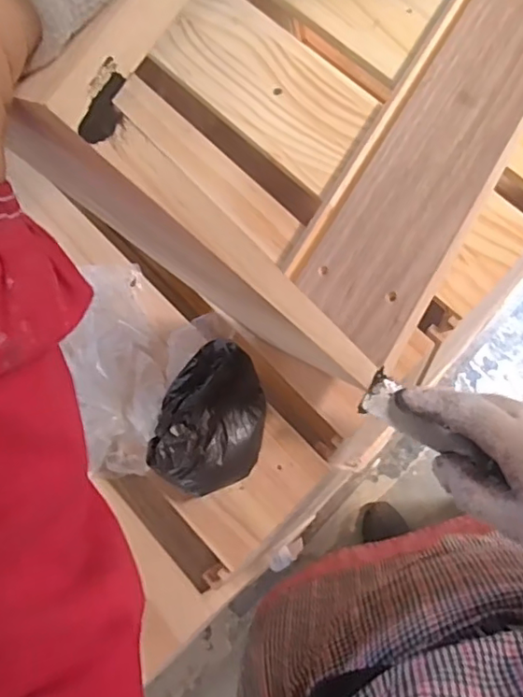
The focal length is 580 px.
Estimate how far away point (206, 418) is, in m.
0.376
